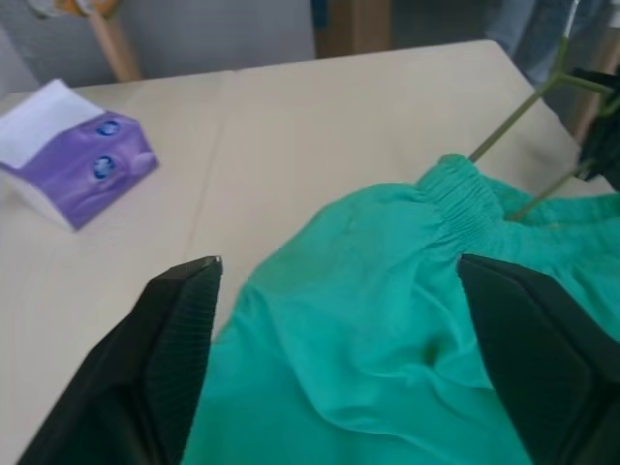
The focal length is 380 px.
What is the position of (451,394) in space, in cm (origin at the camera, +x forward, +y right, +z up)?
(21.3, 8.0, -9.0)

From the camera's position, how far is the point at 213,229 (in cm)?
36.0

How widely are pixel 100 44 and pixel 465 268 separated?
712 mm

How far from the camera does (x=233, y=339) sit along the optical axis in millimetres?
235

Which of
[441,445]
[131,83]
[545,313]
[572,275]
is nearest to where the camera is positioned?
[545,313]

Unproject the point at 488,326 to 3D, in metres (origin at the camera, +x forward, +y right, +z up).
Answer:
(0.085, 0.040, -0.021)

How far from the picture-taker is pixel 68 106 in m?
0.415

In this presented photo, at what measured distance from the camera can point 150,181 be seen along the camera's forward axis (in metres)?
0.427

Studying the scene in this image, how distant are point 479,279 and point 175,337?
0.069m

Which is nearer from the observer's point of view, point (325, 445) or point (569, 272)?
point (325, 445)

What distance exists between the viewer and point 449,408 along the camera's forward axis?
0.210m

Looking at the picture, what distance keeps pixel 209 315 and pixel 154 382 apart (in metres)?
0.031

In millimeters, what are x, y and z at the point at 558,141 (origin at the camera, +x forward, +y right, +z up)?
(384, 253, 95)

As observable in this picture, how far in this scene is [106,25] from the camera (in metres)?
0.577

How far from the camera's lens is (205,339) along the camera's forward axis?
87 mm

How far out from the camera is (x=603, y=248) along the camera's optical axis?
0.896ft

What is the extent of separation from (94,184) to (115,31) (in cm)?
35.7

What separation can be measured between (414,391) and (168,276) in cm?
18.0

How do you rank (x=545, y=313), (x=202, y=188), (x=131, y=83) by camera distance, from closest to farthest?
(x=545, y=313) < (x=202, y=188) < (x=131, y=83)

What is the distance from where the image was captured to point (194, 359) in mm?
78

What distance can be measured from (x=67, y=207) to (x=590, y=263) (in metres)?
0.447

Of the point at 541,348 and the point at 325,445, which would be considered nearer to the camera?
the point at 541,348

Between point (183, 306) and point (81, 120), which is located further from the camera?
point (81, 120)
